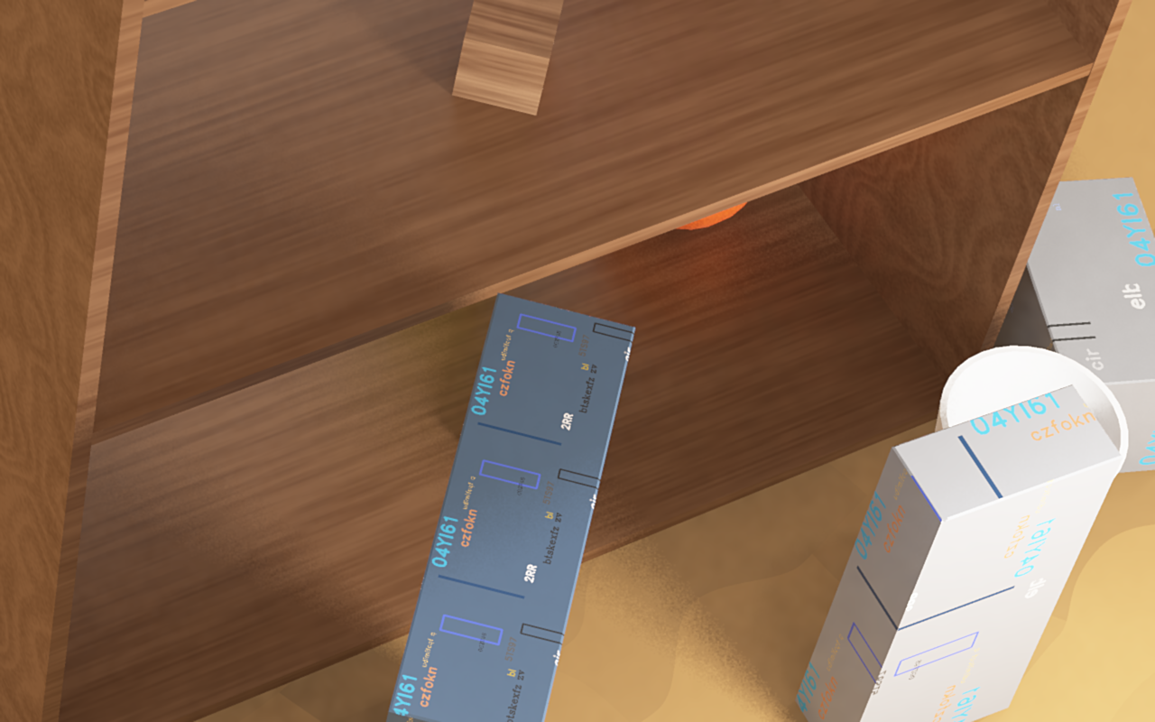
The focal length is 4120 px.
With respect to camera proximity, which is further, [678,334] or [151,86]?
[678,334]

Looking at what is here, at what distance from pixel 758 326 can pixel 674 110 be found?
0.884 ft

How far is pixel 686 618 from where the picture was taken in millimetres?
1832

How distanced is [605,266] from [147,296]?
401mm

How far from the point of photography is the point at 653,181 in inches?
65.06

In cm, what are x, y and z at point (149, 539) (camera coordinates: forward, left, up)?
(180.1, 18.7, -7.8)

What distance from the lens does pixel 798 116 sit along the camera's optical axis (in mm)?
1686

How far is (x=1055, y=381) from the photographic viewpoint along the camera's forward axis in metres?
1.824

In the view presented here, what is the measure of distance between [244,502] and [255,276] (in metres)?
0.250

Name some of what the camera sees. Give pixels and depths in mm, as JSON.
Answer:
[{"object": "box", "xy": [960, 565], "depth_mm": 1686}]

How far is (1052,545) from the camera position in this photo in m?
1.715

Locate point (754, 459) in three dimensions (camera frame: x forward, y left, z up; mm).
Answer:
(1881, -81, -45)

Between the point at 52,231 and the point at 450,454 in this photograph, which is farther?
the point at 450,454

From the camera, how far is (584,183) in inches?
64.80

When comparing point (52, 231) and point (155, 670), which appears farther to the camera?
point (155, 670)

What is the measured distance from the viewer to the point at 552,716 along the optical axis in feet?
5.871

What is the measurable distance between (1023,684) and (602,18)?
370mm

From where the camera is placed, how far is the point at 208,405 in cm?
184.9
